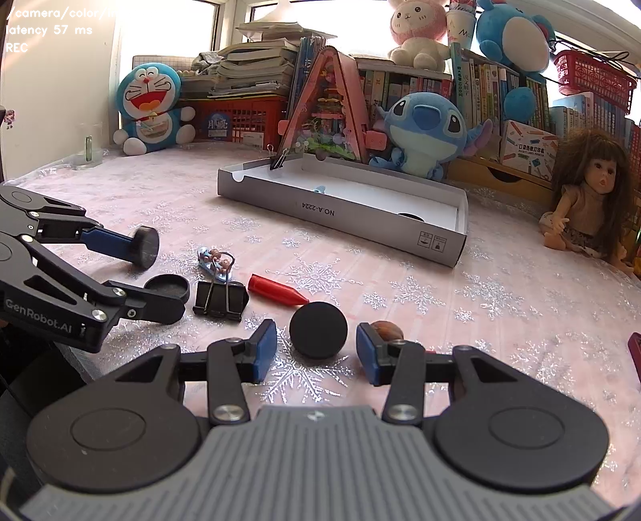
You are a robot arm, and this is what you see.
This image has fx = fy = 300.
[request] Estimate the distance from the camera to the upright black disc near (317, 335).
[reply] Roughly 14.8 centimeters.
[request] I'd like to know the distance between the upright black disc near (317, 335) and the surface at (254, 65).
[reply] Roughly 66.6 centimeters.
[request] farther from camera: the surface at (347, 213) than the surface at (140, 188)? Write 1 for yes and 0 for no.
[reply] 0
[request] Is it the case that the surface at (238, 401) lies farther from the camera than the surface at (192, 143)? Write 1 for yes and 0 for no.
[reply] 0
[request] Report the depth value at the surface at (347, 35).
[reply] Roughly 68.3 centimeters.
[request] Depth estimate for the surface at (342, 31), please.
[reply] Roughly 68.5 centimeters.
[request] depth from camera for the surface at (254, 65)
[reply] Roughly 58.3 centimeters.
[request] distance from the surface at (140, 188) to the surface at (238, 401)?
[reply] Roughly 42.6 centimeters.
